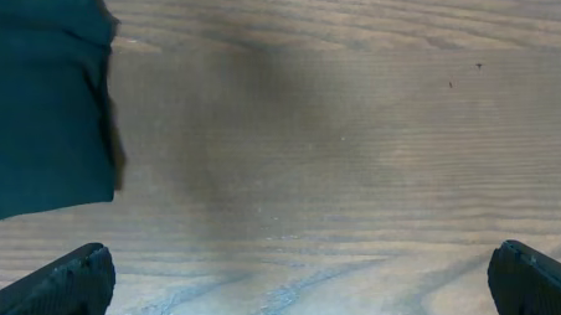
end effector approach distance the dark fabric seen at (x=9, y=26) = 8.3 inches.
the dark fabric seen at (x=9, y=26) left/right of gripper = Left.
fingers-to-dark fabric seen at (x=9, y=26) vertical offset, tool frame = Up by 0.3 inches.
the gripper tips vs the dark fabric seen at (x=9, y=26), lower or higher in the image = Lower.
